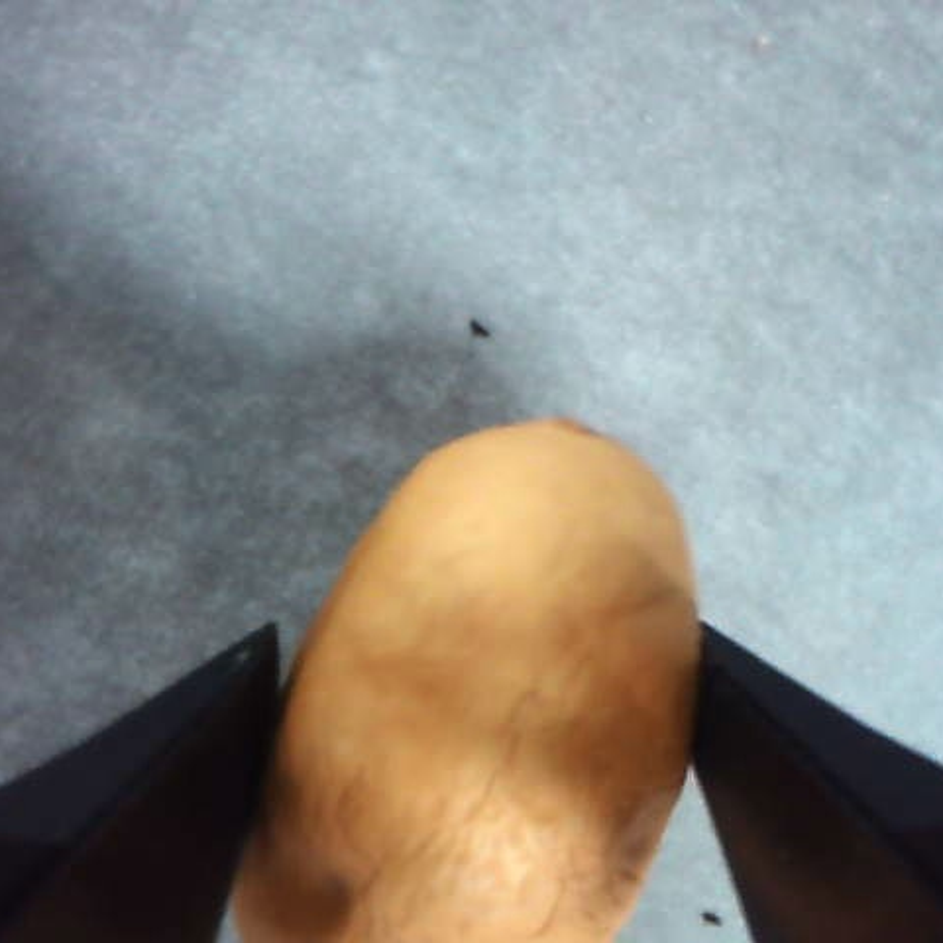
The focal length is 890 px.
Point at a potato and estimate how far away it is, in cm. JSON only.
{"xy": [478, 771], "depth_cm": 9.3}
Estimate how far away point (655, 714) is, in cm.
10.3
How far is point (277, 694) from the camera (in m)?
0.13
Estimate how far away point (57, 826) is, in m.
0.08
